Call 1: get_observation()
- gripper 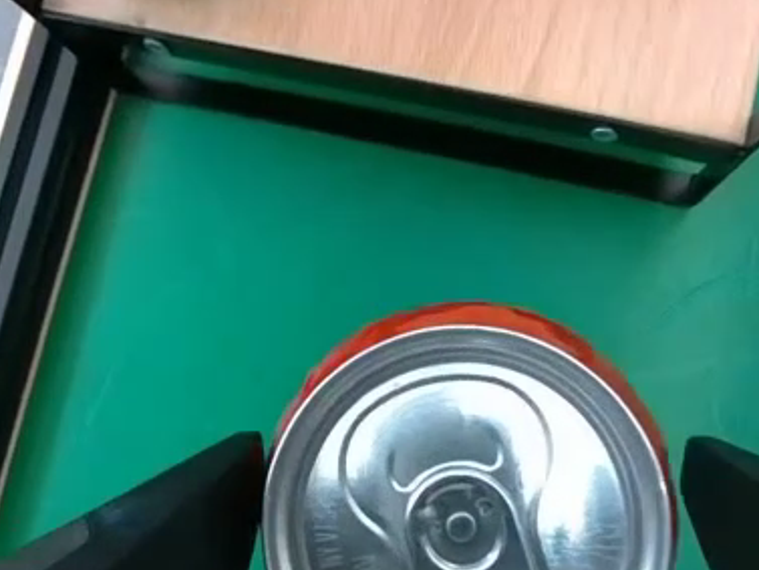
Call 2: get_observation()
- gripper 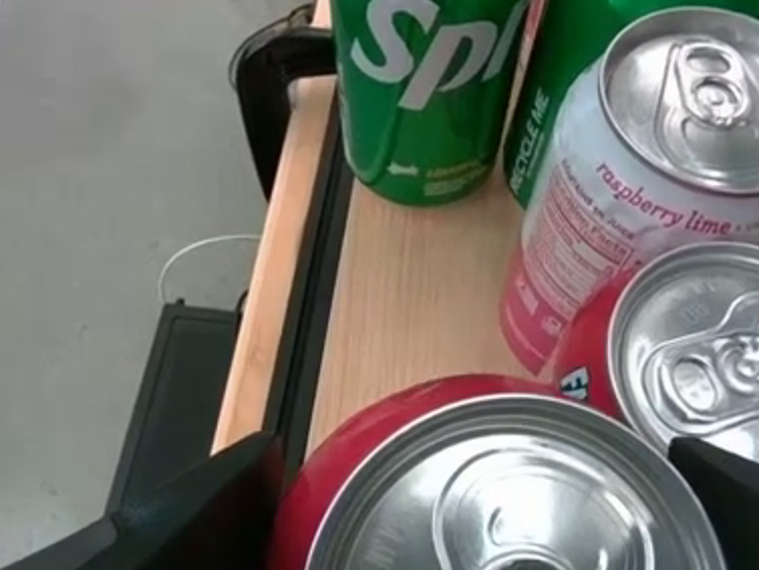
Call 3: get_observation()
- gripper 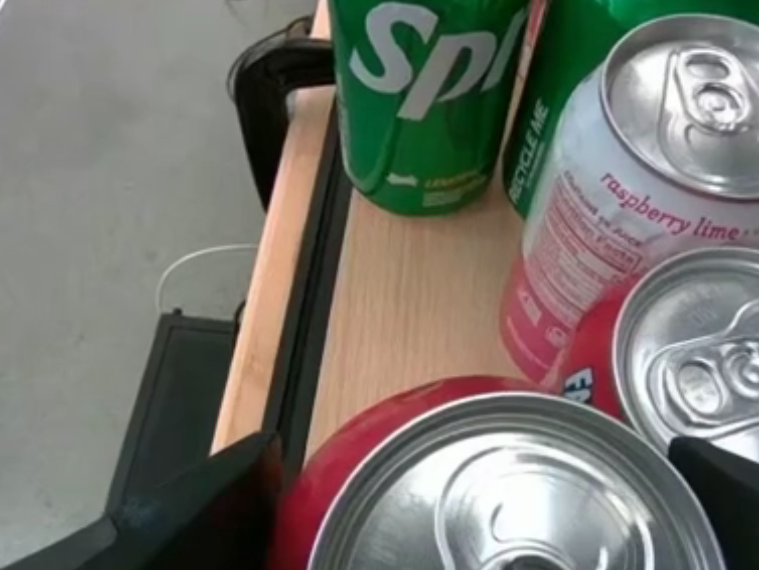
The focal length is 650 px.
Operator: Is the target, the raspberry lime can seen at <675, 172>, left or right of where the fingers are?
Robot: right
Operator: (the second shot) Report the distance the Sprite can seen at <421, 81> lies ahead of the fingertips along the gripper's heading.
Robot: 12.1 cm
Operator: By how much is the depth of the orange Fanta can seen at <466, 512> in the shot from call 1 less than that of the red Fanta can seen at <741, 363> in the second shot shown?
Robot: 3.6 cm
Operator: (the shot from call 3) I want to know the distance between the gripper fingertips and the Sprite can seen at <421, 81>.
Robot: 13.4 cm
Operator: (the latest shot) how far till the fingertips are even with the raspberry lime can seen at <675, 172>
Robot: 4.6 cm
